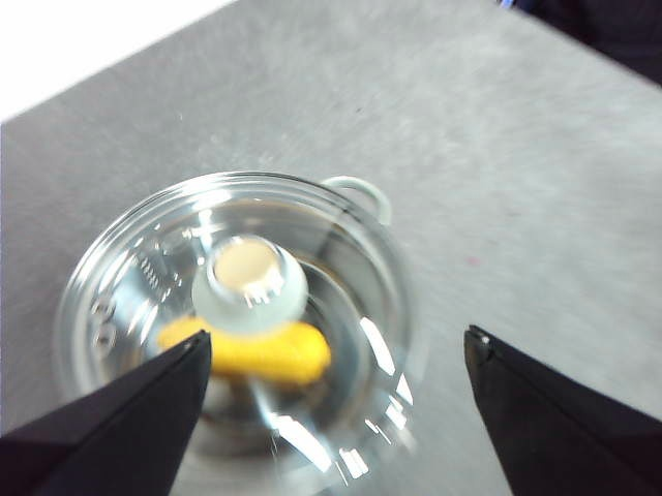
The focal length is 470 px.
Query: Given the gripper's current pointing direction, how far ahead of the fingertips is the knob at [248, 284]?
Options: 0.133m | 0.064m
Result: 0.133m
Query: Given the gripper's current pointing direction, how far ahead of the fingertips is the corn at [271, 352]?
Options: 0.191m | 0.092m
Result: 0.191m
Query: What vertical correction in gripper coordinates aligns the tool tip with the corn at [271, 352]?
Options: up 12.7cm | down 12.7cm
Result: down 12.7cm
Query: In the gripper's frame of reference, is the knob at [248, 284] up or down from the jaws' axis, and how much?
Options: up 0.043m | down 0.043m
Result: down 0.043m
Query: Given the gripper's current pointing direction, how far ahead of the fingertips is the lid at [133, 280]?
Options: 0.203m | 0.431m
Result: 0.203m
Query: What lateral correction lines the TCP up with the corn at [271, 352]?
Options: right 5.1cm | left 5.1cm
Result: left 5.1cm
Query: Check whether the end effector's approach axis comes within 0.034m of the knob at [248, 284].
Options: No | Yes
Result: No
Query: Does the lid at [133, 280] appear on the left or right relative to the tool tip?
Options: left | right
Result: left
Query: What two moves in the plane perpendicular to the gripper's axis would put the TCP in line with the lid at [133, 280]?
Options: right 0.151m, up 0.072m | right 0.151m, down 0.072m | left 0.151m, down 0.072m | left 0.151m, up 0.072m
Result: left 0.151m, down 0.072m
